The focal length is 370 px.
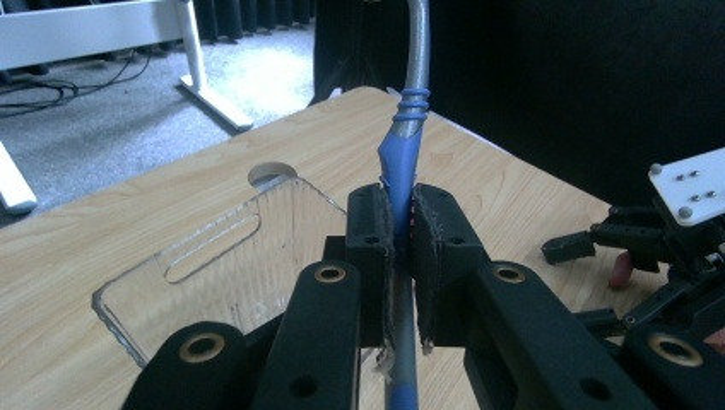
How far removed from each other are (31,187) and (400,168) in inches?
55.63

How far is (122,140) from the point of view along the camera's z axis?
1314mm

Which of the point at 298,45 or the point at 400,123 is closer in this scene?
the point at 400,123

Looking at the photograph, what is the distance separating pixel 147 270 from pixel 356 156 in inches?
11.56

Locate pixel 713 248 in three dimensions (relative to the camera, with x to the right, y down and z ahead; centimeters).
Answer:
(22.5, 2.8, 23.6)

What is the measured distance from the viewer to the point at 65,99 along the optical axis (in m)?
1.445

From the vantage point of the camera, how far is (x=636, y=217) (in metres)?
0.300

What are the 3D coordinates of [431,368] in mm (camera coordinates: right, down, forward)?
(47, 112, 254)

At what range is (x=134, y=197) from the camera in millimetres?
336

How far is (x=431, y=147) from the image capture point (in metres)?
0.459

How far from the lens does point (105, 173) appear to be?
1180 millimetres

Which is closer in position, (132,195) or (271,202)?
(271,202)

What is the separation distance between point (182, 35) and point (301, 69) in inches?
24.29

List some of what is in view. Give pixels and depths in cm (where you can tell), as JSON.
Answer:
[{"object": "blue-and-grey plastic toothbrush", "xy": [397, 163], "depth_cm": 10.4}, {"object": "clear plastic box", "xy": [183, 282]}]

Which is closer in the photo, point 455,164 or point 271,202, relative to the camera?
point 271,202

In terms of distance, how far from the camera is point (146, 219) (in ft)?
1.048

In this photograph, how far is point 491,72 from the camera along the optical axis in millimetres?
1247

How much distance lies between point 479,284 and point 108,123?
1.658 meters
